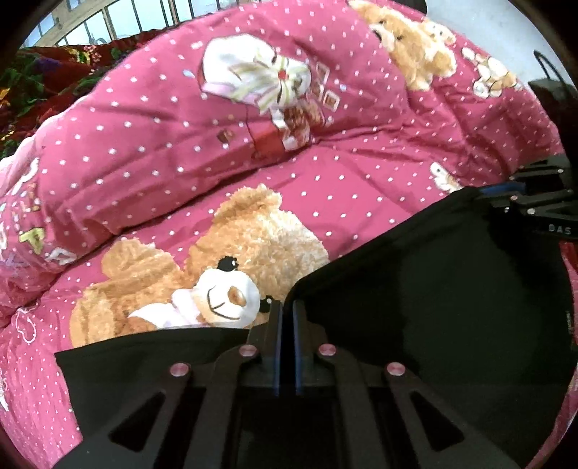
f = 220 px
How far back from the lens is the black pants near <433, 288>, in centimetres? Approx. 12.2 cm
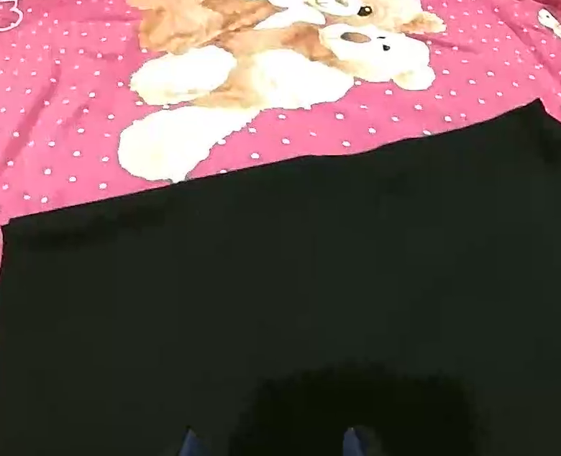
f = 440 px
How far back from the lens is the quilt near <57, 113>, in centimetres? Approx. 25.9 cm
